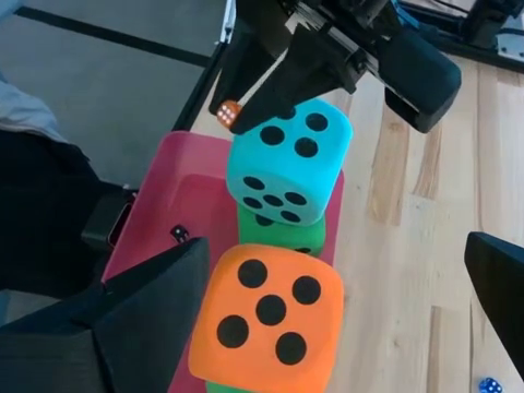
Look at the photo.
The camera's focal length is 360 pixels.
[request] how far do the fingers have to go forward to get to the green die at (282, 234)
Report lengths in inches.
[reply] 7.0in
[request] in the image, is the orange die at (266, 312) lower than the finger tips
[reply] yep
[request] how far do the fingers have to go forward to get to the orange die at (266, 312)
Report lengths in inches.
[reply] 2.6in
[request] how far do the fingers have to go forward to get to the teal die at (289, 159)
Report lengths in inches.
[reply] 5.6in
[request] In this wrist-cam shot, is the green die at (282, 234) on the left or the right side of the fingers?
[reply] left
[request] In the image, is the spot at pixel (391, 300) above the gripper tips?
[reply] nope
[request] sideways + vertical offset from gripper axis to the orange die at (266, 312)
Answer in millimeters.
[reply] 36mm to the left, 74mm down
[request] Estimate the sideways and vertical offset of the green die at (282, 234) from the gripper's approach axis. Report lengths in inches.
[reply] 1.4in to the left, 3.3in down
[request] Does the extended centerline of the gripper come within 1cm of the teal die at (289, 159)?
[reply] nope
